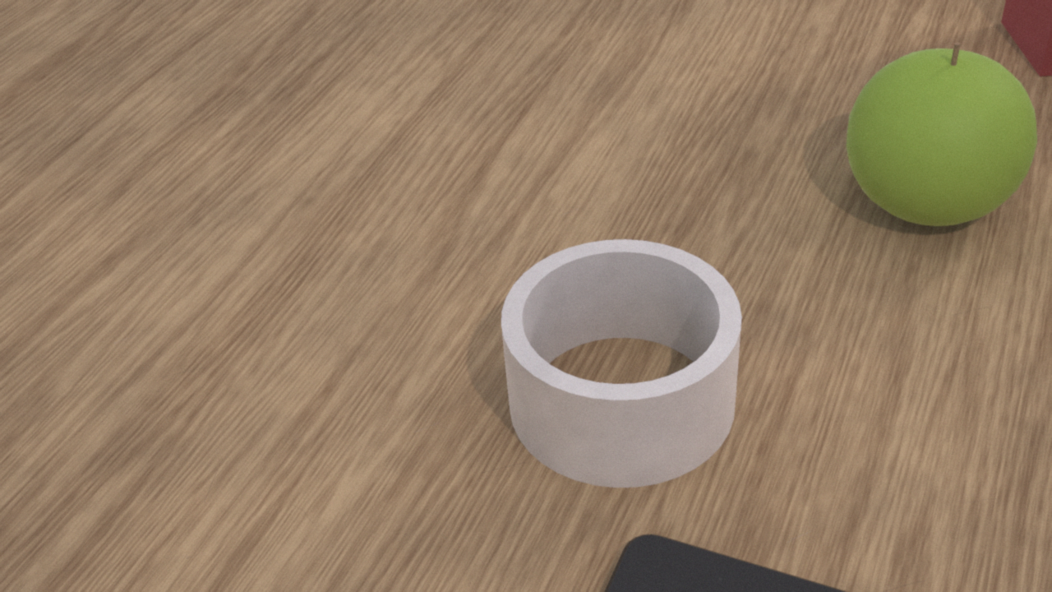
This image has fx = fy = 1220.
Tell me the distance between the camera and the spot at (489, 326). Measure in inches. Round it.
about 21 in
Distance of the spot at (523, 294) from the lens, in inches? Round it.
about 19 in
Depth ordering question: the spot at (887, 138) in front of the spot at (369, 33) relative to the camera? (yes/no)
yes
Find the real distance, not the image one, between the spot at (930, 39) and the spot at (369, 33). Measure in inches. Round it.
about 13 in
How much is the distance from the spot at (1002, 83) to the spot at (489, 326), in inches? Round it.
about 10 in
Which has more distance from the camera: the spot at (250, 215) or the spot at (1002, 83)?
the spot at (250, 215)
